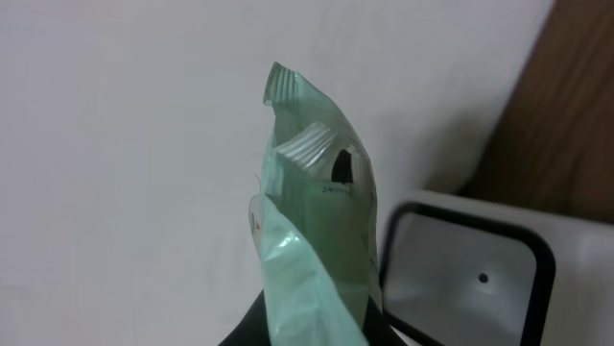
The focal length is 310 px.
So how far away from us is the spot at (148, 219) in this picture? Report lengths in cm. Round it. Roughly 20 centimeters from the viewpoint.
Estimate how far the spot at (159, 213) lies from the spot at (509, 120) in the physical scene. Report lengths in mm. Approximately 258 millimeters.
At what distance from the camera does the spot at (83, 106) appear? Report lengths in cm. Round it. It's roughly 17 centimeters from the lens.
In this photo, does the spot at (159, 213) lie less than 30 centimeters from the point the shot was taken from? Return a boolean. True
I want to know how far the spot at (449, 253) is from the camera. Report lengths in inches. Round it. The spot at (449, 253) sits about 6 inches away.
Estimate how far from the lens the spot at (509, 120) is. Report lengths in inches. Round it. Somewhere near 9 inches.
